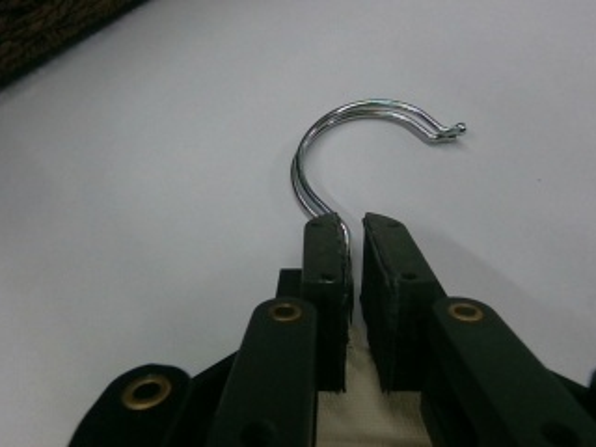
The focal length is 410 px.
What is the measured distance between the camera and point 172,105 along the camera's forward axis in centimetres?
15.4

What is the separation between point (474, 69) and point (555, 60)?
1.05 inches

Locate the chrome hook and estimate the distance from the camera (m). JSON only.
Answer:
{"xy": [371, 114], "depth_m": 0.134}

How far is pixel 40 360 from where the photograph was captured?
11.4 cm

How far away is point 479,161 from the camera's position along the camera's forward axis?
11.8cm

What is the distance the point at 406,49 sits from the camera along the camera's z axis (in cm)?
14.6

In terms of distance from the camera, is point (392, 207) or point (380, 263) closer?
point (380, 263)

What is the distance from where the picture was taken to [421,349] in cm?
7.2

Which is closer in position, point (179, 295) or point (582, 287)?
point (582, 287)

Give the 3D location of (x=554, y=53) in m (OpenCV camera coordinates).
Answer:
(0.087, -0.058, 0.132)

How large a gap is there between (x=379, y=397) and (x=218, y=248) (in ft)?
0.21

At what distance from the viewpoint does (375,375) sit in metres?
0.08

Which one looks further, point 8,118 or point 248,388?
point 8,118

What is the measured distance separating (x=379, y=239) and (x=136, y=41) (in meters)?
0.15

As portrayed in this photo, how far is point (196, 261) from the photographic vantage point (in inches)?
4.72

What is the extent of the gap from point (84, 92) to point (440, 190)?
5.68 inches

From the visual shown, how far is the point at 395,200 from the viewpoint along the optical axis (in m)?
0.12

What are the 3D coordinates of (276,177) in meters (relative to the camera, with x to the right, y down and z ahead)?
(-0.007, -0.014, 0.129)
